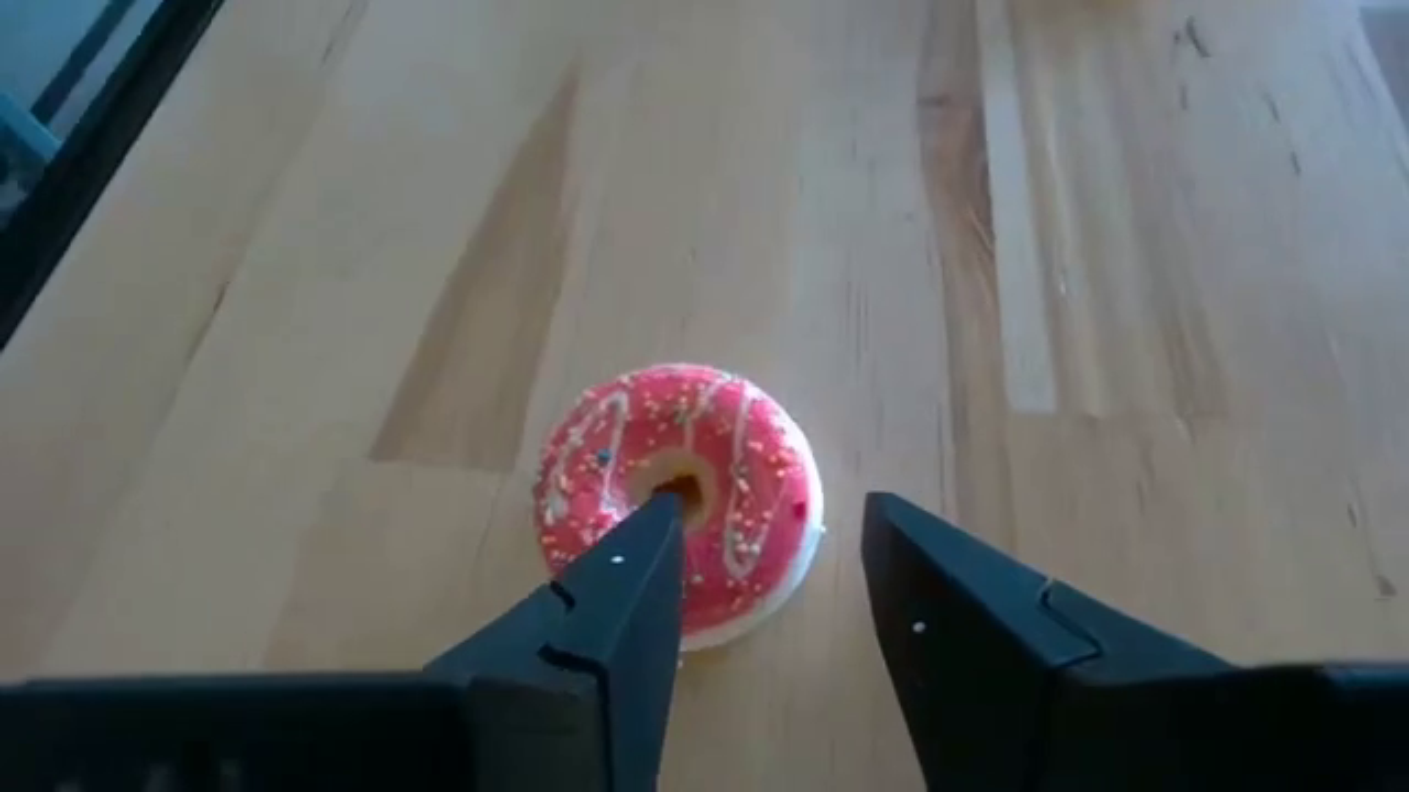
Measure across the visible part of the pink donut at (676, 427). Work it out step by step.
True size ≈ 4.7 cm
Opposite edges: (562, 424), (806, 569)
Apparent size = sqrt((806 - 562)^2 + (569 - 424)^2) = 284 px
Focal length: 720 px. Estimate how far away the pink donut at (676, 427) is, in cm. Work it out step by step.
Depth = focal length * true size / apparent size = 720 * 4.7 / 284 = 11.9 cm
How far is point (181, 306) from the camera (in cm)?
16.5
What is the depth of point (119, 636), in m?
0.13
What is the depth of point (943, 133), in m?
0.17
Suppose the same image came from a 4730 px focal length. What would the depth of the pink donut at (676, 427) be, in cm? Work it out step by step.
Depth = focal length * true size / apparent size = 4730 * 4.7 / 284 = 78.3 cm
